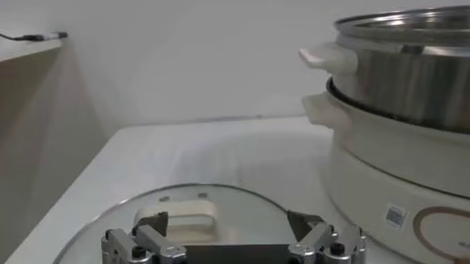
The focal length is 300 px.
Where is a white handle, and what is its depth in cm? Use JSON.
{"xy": [329, 56], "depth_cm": 29.2}
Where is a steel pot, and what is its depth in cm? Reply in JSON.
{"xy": [412, 61], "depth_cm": 22.9}
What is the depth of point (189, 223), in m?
0.296
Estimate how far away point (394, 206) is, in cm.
28.2
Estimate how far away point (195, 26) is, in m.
0.616
